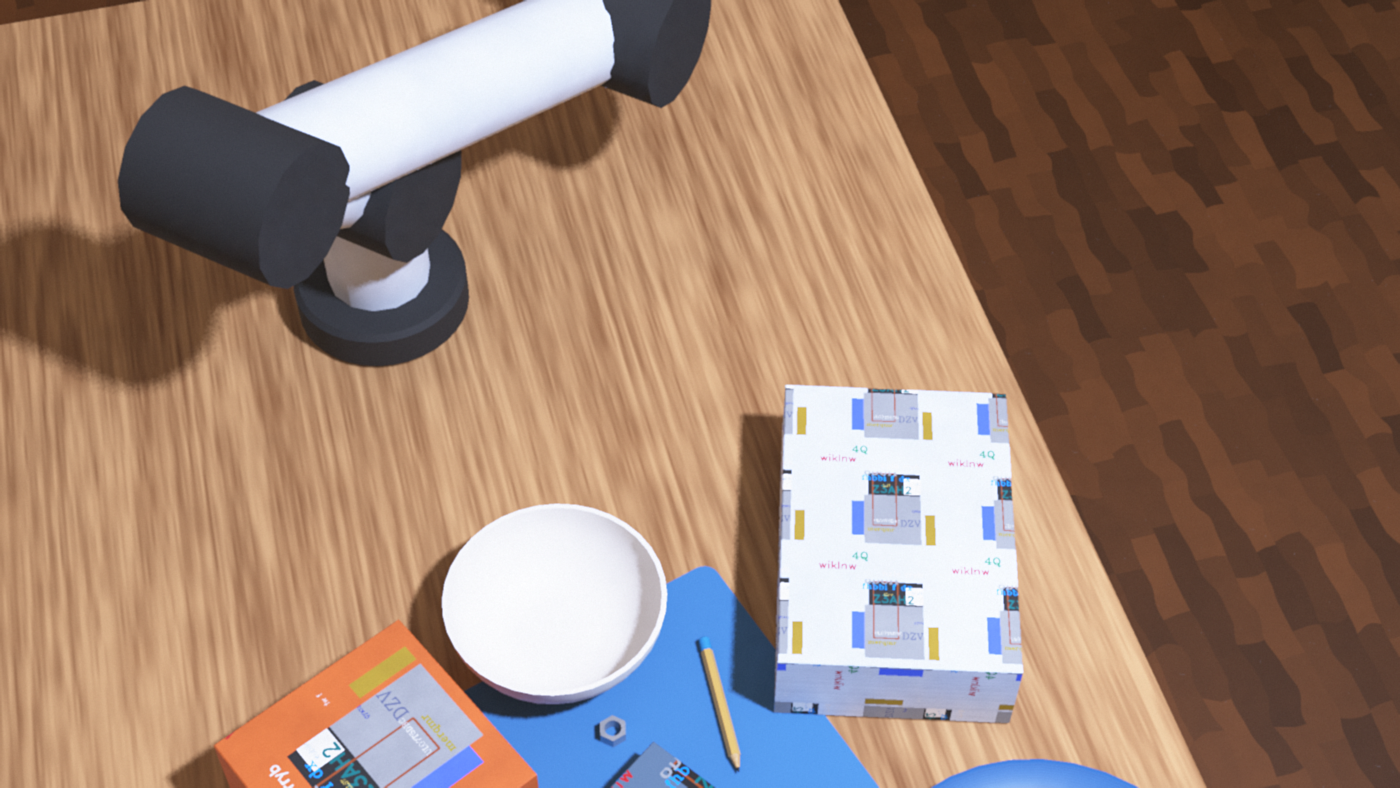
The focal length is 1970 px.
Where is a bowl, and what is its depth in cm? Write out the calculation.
Pixel: (554, 603)
Edges: (443, 604), (665, 604)
Size in the image = 665 − 443 = 222 px
Physical size ≈ 14.3 cm
Depth = focal length × physical size ÷ size in the image = 1970 × 14.3 ÷ 222 = 126.9 cm
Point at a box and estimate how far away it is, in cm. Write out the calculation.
Pixel: (896, 556)
Edges: (897, 717), (906, 390)
Size in the image = √((906 − 897)² + (717 − 390)²) = 327 px
Physical size ≈ 22.5 cm
Depth = focal length × physical size ÷ size in the image = 1970 × 22.5 ÷ 327 = 135.6 cm
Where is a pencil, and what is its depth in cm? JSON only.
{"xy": [720, 701], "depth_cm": 125.9}
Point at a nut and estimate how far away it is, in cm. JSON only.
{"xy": [612, 723], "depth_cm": 125.2}
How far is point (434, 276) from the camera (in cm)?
144.4
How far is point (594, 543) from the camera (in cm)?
131.0
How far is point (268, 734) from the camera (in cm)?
117.2
